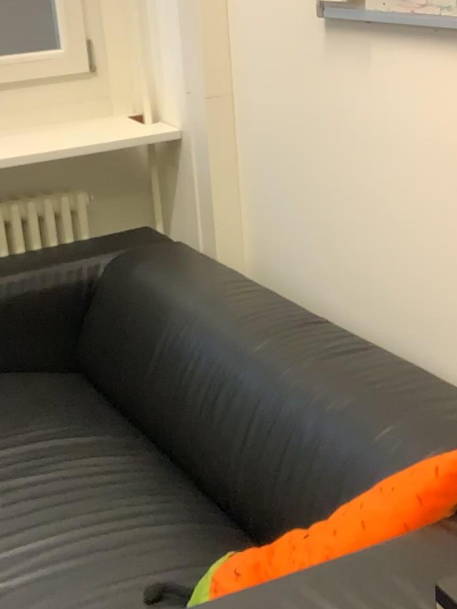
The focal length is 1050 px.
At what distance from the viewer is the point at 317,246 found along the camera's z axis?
2191 mm

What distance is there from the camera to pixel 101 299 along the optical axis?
255 centimetres

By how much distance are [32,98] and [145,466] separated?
128 centimetres

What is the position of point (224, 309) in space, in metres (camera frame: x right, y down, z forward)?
(-0.01, 0.01, 2.20)

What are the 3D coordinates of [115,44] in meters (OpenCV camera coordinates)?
(-0.31, -0.71, 2.87)

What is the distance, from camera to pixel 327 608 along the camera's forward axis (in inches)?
48.5

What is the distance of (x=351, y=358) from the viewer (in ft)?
6.27

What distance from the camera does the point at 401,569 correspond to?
1.33 m

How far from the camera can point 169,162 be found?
9.99ft

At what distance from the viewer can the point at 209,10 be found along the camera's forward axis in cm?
235

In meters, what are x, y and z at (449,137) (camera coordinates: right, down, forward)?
(0.36, -0.27, 1.69)

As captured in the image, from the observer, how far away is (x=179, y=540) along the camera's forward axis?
5.94 ft

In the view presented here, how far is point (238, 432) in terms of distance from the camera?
189 centimetres
